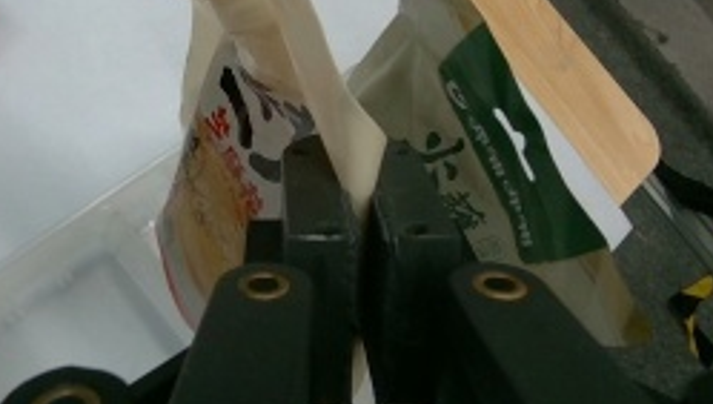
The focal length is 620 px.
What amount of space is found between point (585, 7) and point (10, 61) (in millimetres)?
1278

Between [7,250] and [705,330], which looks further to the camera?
[705,330]

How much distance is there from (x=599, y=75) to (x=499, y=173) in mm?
285

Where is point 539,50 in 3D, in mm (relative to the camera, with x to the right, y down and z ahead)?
(127, -107, 443)

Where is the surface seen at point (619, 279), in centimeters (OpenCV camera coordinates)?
(6.9, 2.0, 17.6)

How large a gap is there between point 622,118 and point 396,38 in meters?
0.279

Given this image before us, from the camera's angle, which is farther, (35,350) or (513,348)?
(35,350)

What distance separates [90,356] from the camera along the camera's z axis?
27.0cm

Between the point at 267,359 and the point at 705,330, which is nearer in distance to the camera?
the point at 267,359

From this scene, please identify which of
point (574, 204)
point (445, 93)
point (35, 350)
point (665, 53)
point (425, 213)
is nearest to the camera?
point (425, 213)

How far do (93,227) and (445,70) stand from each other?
17.7cm

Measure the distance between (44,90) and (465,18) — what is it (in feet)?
0.693

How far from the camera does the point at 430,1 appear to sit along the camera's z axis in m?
0.200

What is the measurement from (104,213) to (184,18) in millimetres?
116

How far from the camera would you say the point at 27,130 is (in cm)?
28.1

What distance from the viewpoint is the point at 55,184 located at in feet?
0.921

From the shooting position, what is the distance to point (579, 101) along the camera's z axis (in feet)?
1.459

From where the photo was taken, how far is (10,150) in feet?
0.905

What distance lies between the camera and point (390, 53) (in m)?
0.240

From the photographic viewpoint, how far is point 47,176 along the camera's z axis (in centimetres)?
28.0

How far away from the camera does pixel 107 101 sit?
29.9cm

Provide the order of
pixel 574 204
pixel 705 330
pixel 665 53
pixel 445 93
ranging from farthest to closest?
1. pixel 665 53
2. pixel 705 330
3. pixel 445 93
4. pixel 574 204

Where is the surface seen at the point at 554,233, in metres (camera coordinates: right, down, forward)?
(0.058, 0.009, 0.195)
